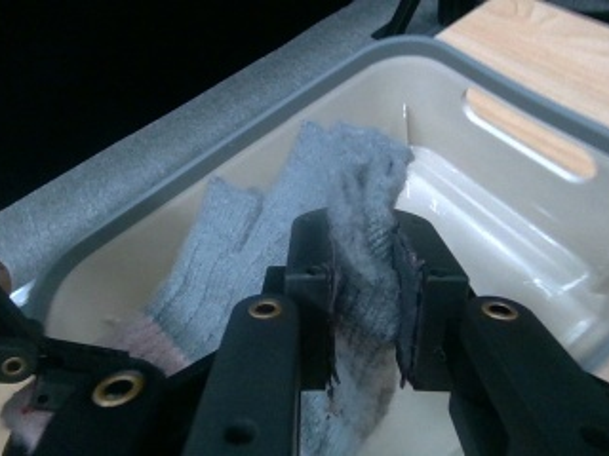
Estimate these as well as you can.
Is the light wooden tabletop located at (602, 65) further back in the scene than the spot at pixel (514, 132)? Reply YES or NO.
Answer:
YES
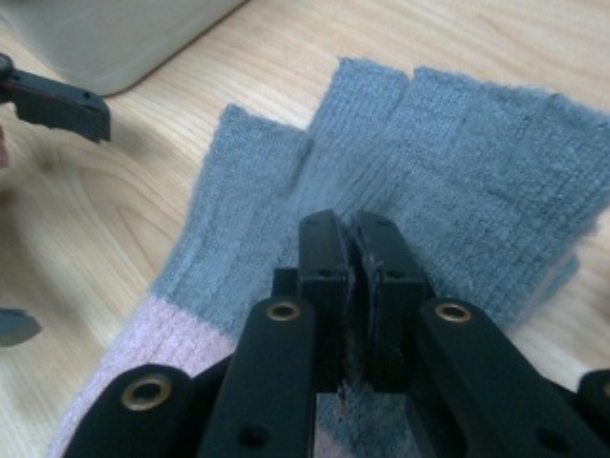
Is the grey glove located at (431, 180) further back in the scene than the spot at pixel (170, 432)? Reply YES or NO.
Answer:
YES
